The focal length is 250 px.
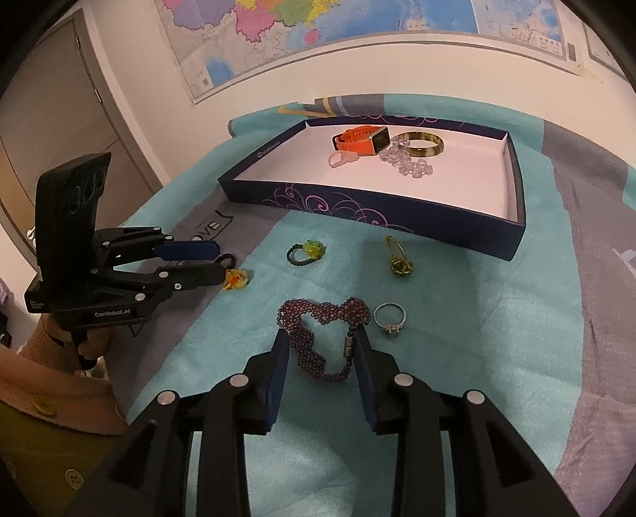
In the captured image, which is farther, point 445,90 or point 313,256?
point 445,90

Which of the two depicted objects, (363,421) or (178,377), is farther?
(178,377)

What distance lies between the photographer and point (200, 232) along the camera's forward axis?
0.249 m

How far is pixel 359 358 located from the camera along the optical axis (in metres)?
0.095

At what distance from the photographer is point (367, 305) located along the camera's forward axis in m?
0.140

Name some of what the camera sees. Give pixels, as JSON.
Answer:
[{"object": "purple bracelet", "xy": [318, 338]}]

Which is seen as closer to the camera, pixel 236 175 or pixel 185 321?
pixel 185 321

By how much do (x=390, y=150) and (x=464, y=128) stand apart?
0.103 metres

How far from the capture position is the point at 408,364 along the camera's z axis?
111 millimetres

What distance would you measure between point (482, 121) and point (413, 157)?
0.512 ft

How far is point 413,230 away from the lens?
0.530ft

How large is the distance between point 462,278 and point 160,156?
146.3cm

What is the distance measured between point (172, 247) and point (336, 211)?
0.481 ft

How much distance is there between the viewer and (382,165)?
0.233 metres

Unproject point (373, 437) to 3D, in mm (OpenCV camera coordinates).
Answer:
(25, 75, 93)

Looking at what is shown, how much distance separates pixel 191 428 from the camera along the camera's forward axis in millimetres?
61

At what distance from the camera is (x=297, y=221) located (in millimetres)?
210

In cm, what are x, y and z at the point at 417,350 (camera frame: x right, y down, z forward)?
(5.1, 3.9, 11.4)
